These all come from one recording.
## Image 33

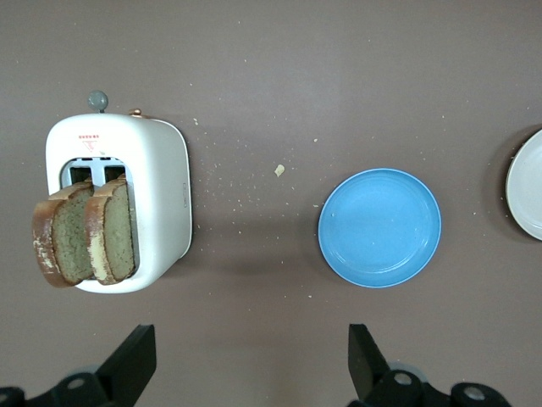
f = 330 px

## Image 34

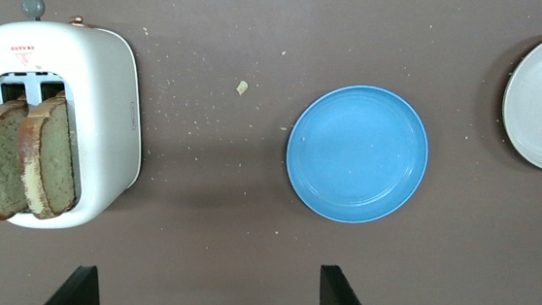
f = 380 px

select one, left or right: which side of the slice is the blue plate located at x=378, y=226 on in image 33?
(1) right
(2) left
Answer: 1
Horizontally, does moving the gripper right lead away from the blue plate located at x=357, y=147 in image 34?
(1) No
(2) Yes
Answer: 1
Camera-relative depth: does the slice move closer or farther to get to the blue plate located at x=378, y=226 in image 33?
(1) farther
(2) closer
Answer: 1
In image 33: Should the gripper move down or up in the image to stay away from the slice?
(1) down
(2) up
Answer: 1
